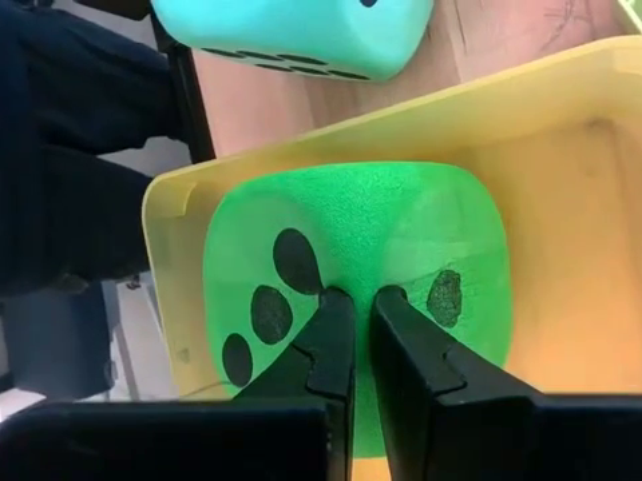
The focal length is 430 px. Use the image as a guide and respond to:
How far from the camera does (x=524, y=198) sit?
0.16m

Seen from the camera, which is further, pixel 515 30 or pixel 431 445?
pixel 515 30

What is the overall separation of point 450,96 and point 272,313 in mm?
74

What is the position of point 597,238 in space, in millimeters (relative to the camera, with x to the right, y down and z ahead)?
(94, -1, 146)

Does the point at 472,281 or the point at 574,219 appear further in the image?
the point at 574,219

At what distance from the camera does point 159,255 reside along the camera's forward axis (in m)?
0.19

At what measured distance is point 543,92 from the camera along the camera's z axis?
0.355 ft

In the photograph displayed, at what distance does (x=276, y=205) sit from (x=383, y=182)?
0.03 m

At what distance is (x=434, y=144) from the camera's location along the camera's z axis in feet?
0.50

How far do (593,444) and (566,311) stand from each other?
13.6 centimetres

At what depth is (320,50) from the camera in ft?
0.44

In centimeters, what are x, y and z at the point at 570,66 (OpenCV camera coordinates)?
(5.4, -3.8, 9.3)

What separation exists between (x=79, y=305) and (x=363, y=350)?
3.715 feet

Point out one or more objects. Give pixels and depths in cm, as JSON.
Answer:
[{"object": "yellow tray", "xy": [625, 201], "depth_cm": 14.0}, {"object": "green die", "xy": [356, 267], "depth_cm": 10.5}]

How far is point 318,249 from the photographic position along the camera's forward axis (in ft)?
0.36

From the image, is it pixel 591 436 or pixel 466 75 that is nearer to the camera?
pixel 591 436

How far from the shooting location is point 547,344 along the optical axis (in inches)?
6.25

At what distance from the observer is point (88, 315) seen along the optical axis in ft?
3.48
